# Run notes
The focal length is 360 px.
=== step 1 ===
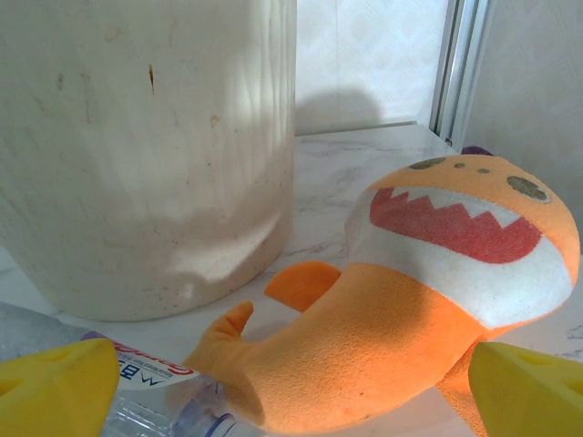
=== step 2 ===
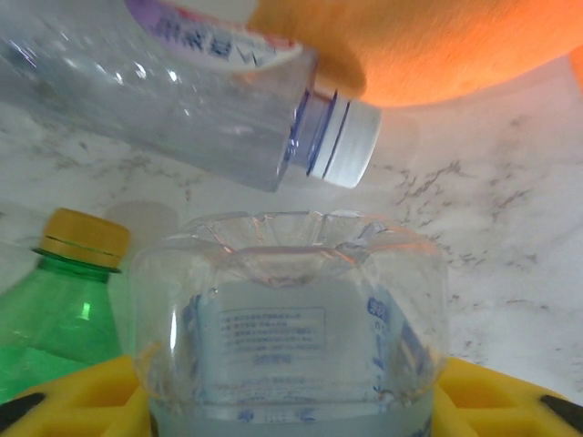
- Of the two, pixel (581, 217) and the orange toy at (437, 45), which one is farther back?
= pixel (581, 217)
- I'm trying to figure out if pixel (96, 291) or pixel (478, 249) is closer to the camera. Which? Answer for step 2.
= pixel (96, 291)
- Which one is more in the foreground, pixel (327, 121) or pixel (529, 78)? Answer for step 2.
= pixel (327, 121)
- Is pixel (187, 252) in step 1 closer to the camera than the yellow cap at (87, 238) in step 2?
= No.
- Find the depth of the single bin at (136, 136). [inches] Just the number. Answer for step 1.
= 6.4
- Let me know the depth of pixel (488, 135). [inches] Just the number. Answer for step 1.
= 17.3
